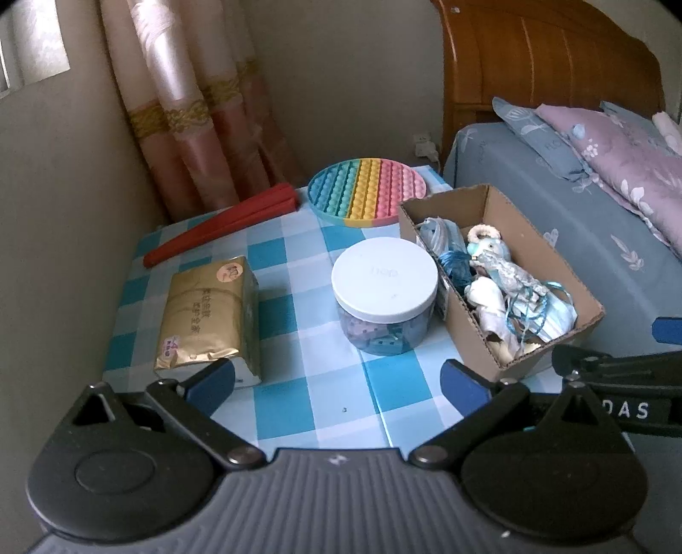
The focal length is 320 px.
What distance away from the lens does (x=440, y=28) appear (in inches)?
32.38

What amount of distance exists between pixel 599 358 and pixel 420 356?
0.198m

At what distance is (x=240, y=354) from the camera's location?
25.6 centimetres

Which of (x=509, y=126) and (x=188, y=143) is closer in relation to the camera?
(x=188, y=143)

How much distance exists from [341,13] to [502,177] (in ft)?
2.463

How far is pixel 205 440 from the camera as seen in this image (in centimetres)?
6.1

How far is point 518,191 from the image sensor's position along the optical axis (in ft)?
2.439

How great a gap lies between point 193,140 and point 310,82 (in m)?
0.667

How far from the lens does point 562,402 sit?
6.7 cm

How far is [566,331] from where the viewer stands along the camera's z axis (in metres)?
0.237

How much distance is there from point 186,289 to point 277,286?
0.113 meters

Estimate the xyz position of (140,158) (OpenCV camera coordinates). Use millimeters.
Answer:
(-414, -263, 535)

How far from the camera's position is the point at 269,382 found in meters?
0.295

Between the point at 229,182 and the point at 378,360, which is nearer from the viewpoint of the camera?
the point at 378,360

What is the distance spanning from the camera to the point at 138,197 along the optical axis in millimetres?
517

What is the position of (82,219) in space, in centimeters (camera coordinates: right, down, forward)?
(-36.0, -9.1, 33.4)

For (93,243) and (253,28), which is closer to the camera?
(93,243)

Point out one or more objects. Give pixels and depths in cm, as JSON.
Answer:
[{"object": "round rainbow pop-it mat", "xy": [366, 199], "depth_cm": 47.0}, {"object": "gold tissue pack", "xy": [205, 311], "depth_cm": 28.7}, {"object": "worktop", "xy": [298, 409], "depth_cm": 27.4}, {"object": "red folded fan", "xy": [222, 224], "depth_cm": 46.5}]
